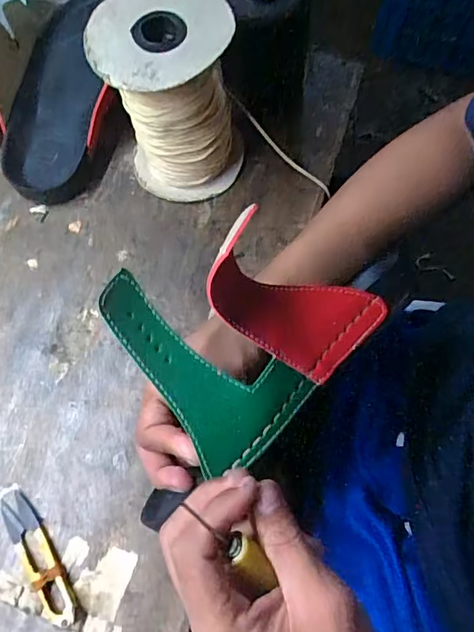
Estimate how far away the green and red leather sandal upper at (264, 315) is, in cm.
30.1
